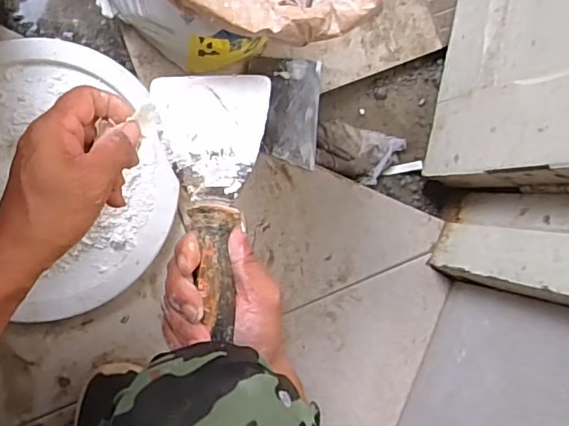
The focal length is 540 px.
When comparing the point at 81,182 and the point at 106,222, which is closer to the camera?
the point at 81,182

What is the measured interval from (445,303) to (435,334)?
0.041m

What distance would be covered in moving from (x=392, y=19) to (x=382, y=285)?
35.4 centimetres

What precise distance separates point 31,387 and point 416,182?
0.546 metres

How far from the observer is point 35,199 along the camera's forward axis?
309 millimetres

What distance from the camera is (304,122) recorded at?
0.683 meters

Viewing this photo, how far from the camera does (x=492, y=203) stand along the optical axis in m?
0.683

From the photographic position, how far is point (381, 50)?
2.416ft

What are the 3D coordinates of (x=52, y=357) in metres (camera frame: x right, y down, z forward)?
(-0.260, 0.161, 0.595)

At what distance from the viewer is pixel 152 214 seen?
1.975 feet

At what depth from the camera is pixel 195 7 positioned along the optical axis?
318 mm

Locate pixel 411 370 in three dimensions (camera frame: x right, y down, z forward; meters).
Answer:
(0.152, 0.192, 0.727)

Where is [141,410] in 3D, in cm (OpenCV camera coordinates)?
(-6.7, 9.1, 25.5)

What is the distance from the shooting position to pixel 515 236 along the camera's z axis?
0.610 m

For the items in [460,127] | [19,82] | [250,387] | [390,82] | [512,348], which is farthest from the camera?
[390,82]

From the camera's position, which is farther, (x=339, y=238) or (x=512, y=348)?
(x=339, y=238)

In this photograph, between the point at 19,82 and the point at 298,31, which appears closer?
the point at 298,31

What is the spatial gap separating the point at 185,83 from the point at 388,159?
0.429m

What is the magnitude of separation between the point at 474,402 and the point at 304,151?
325 millimetres

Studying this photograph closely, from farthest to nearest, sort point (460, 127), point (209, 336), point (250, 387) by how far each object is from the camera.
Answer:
1. point (460, 127)
2. point (209, 336)
3. point (250, 387)

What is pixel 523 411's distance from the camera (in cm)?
56.4

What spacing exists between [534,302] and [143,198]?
422 mm

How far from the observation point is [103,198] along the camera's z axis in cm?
33.4
